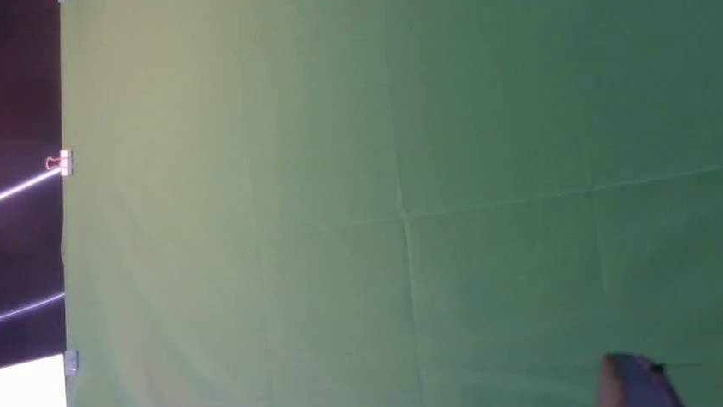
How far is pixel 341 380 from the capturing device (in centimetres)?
81.9

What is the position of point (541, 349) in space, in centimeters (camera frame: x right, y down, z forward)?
(16.8, 13.7, 71.5)

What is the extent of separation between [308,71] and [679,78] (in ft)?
1.26

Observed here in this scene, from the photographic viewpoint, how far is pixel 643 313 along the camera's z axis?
2.203 ft

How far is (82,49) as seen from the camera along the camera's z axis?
3.314 feet

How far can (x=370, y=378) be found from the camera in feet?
2.63

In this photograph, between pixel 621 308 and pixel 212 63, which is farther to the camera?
pixel 212 63

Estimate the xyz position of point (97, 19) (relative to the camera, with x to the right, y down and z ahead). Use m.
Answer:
(-0.324, -0.228, 0.998)

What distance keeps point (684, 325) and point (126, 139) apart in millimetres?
674

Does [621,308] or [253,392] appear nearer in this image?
[621,308]

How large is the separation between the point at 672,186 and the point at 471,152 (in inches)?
7.55

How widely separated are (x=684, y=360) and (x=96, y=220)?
70.3cm

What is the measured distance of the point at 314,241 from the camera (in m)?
0.84

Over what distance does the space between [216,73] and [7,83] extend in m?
0.33

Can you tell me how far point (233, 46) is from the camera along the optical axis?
0.90 m

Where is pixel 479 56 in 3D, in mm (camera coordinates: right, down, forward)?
(115, -144, 750)

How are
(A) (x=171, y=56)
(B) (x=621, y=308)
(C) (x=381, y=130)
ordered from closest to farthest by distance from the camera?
(B) (x=621, y=308) < (C) (x=381, y=130) < (A) (x=171, y=56)

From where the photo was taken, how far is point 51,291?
1.06 meters

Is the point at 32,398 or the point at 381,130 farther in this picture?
the point at 32,398

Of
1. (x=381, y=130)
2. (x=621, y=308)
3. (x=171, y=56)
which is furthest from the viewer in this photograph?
(x=171, y=56)

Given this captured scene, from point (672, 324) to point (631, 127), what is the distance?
178 millimetres

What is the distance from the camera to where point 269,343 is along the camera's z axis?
0.86 m

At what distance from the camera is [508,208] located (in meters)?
0.73
